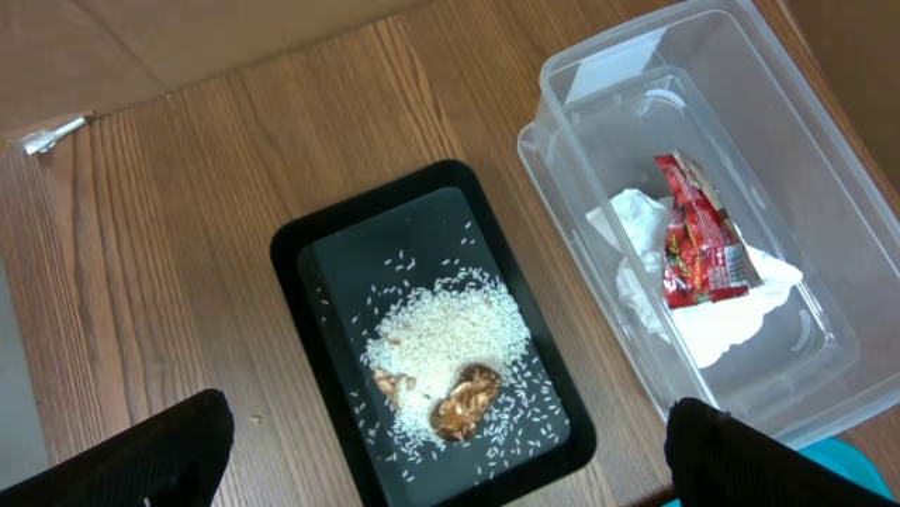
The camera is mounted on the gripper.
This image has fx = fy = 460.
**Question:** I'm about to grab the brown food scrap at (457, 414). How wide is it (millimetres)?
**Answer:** 34 millimetres

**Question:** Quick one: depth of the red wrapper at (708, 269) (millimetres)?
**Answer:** 359 millimetres

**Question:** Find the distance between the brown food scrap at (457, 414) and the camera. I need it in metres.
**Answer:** 0.380 metres

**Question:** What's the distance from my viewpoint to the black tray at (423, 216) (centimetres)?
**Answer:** 42.3 centimetres

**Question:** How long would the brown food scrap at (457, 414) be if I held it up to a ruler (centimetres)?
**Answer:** 7.0 centimetres

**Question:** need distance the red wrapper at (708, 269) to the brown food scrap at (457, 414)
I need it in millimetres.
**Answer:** 233 millimetres

